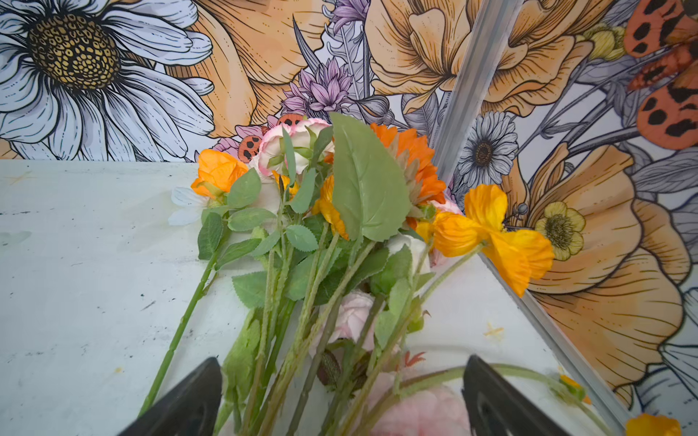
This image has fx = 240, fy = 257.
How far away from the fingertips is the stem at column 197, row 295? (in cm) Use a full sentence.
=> From the end effector fingertips to the stem at column 197, row 295 it is 17.2 cm.
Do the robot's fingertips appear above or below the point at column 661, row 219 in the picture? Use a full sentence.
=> The robot's fingertips appear below the point at column 661, row 219 in the picture.
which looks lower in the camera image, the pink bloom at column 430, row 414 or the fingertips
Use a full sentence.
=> The pink bloom at column 430, row 414 is lower in the camera image.
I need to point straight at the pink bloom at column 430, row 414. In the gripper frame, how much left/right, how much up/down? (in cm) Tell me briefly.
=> Move 4.4 cm right and 4.7 cm down.
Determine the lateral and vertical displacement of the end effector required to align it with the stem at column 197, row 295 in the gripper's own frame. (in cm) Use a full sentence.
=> It's 12.7 cm left and 5.6 cm down in the gripper's frame.
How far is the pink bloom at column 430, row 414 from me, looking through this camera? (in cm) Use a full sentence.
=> Seen from the camera, the pink bloom at column 430, row 414 lies at a depth of 12.4 cm.
